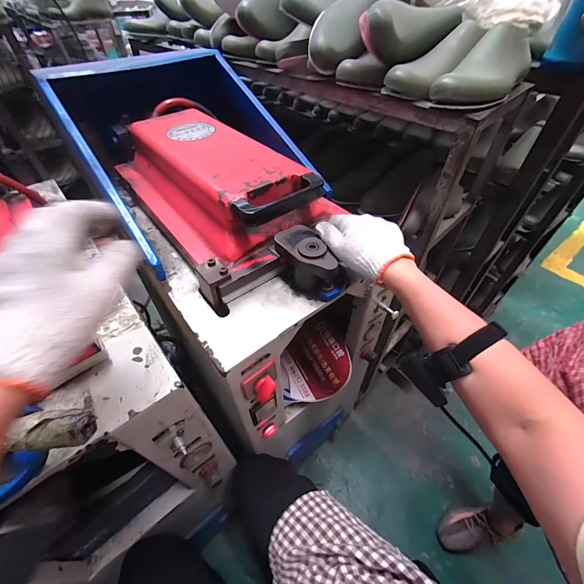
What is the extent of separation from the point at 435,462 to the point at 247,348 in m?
1.036

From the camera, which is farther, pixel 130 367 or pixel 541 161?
pixel 541 161

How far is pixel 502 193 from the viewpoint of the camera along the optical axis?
71.3cm

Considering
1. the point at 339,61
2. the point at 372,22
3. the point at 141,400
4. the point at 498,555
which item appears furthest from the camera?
the point at 498,555

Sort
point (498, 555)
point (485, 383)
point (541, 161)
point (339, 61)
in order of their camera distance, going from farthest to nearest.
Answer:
point (498, 555) > point (541, 161) > point (339, 61) > point (485, 383)

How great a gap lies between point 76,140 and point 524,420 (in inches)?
30.74

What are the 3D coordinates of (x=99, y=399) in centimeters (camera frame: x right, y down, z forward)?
(-23.7, 13.3, 36.5)

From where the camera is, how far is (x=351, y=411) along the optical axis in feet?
3.753

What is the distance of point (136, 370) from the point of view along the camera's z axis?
39.1cm

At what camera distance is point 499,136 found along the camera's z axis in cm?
65.7

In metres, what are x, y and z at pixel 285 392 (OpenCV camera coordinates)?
(-0.016, 0.238, 0.703)

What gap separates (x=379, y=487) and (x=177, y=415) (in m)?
0.957

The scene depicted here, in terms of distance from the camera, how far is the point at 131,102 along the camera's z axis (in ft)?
2.240

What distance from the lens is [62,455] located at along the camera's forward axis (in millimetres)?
323

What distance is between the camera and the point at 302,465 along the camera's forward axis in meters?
1.068

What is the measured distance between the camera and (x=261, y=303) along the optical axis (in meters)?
0.463

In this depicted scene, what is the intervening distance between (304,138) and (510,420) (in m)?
0.904

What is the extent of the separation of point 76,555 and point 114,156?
2.712 feet

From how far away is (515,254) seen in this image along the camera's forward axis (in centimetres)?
109.7

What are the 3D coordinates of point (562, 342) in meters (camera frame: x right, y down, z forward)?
(0.522, 0.098, 0.571)

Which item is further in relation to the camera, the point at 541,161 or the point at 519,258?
the point at 519,258

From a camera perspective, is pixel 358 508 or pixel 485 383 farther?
pixel 358 508

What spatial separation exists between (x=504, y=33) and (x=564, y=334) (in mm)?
545
